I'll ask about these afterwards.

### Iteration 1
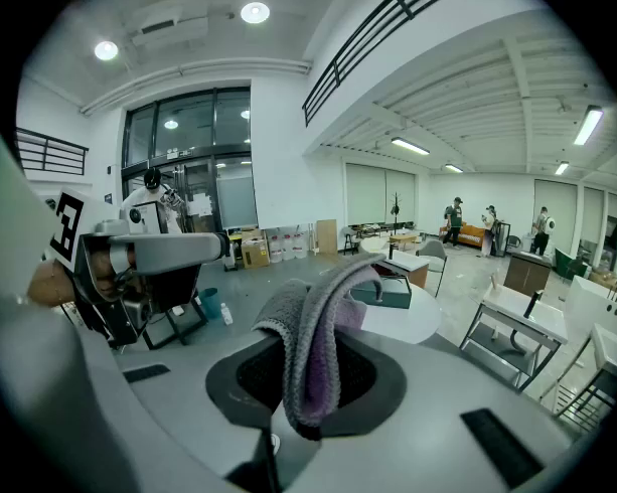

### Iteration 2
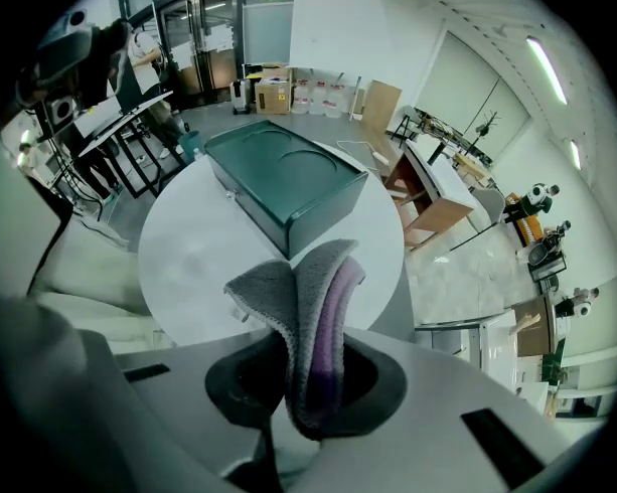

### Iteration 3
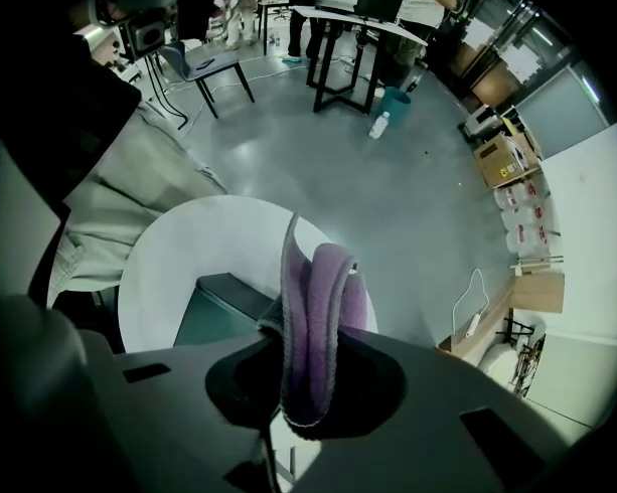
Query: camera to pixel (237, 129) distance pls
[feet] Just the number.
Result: 3
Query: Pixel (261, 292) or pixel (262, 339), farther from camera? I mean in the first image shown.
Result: pixel (261, 292)
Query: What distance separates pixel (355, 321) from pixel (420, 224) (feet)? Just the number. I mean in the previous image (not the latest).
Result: 4
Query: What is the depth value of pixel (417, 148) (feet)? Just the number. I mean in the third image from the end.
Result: 8
